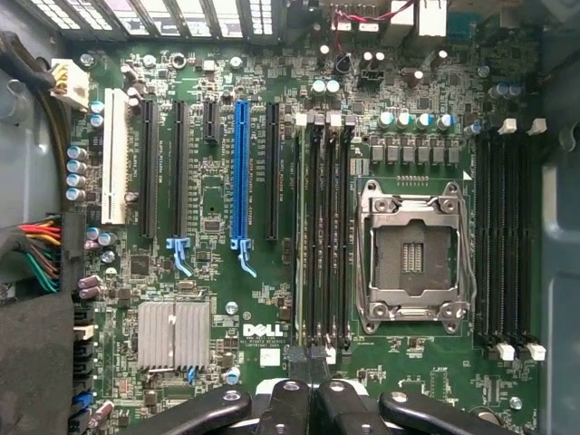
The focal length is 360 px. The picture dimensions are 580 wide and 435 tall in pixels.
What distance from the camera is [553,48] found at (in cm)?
23.7

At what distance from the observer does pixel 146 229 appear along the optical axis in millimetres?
228

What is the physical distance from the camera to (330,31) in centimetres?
24.1

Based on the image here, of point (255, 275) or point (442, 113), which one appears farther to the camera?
point (442, 113)

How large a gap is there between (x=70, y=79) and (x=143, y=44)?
0.177 ft

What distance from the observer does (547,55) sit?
0.241 m

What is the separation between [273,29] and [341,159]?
0.093 m

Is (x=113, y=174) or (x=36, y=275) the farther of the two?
(x=113, y=174)

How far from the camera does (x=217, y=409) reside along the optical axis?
8.2 cm

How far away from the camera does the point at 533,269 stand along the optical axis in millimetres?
245

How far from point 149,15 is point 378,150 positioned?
0.543 ft

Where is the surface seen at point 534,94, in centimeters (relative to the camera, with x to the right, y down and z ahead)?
(17.2, -8.9, 24.8)

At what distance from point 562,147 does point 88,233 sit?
31.5 cm

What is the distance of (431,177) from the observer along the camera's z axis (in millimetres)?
245

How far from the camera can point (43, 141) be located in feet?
0.730

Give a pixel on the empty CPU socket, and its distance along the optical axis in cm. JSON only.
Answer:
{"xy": [412, 249], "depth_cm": 24.2}

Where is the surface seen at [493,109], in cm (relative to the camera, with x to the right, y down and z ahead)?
(14.3, -7.9, 24.7)
